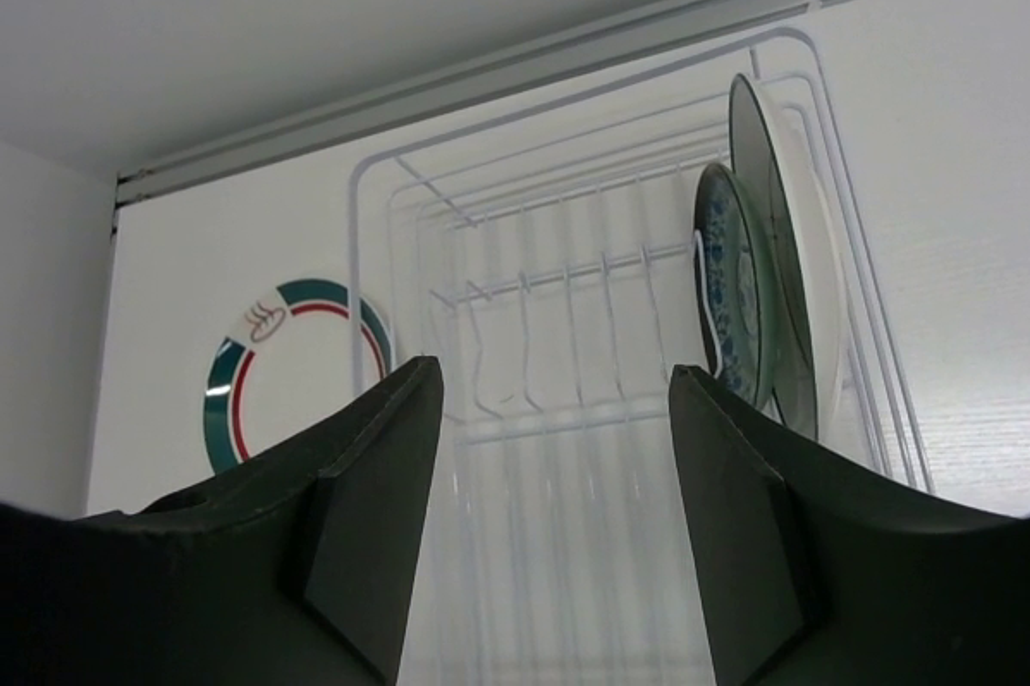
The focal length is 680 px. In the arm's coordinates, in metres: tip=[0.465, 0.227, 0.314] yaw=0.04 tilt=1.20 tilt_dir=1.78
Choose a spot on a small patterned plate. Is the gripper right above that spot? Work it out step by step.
Small patterned plate: pixel (731, 291)
Going straight down, the gripper lands at: (756, 457)
Gap right in the image ≈ 0.006 m (measured parallel to the ground, though from here the point appears left of the landing spot)
Gap up in the image ≈ 0.085 m
Image right, in the arm's axes = (cos(yaw), sin(yaw)) = (cos(0.04), sin(0.04)) = (0.999, 0.040)
Image up, in the arm's axes = (-sin(yaw), cos(yaw)) = (-0.040, 0.999)
Move = gap right × image right + gap up × image up = 0.006 × (0.999, 0.040) + 0.085 × (-0.040, 0.999) = (0.003, 0.085) m
Target = tip + move = (0.465, 0.227) + (0.003, 0.085) = (0.468, 0.312) m
Length of the move = √(0.003² + 0.085²) = 0.085 m
Lined up (within 0.02 m)? 0.085 ≥ 0.02, so no
